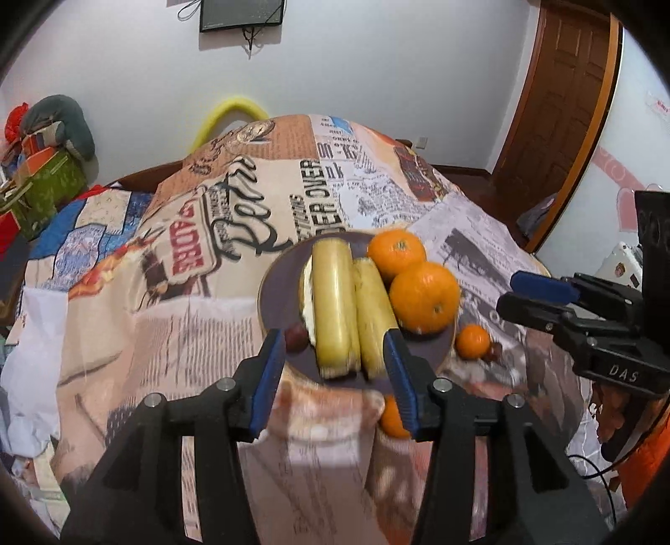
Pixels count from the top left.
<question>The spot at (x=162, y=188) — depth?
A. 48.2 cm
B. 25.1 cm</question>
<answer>A.</answer>
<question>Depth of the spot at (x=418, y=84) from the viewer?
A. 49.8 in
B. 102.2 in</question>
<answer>A.</answer>
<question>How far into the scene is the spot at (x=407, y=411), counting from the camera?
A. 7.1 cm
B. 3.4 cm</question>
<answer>A.</answer>
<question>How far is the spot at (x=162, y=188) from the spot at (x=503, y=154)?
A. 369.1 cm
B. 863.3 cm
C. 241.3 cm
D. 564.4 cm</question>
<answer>C.</answer>
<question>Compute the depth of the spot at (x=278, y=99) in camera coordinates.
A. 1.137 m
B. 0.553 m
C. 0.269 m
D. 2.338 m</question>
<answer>A.</answer>
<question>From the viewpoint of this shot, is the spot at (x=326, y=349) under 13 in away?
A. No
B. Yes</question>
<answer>B.</answer>
